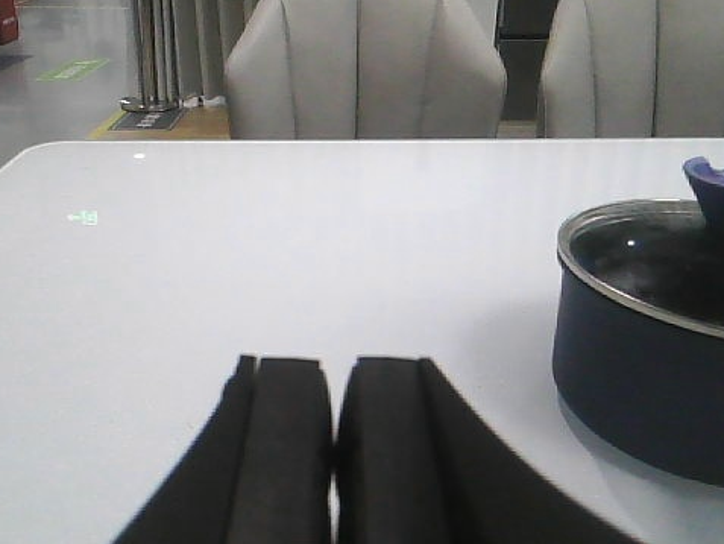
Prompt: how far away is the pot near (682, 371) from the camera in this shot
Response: ~13.8 inches

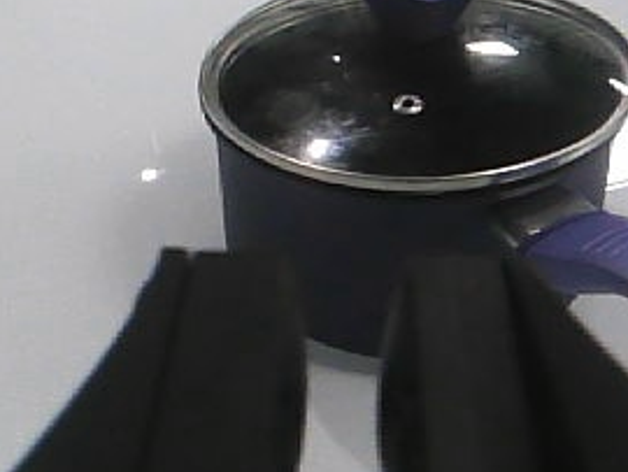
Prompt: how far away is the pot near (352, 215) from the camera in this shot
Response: ~15.7 inches

